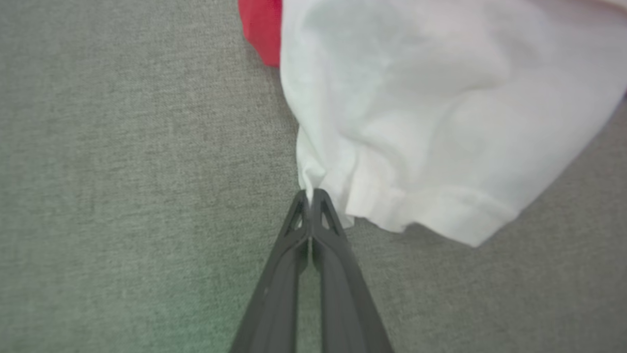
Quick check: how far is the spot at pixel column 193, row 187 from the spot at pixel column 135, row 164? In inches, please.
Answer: 1.1 in
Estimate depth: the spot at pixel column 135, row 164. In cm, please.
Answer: 10.5 cm
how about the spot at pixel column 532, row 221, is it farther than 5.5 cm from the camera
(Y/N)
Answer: Y
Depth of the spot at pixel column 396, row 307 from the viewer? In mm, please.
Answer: 100 mm
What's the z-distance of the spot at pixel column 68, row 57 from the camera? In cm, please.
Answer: 12.2 cm
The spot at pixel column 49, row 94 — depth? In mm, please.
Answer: 114 mm
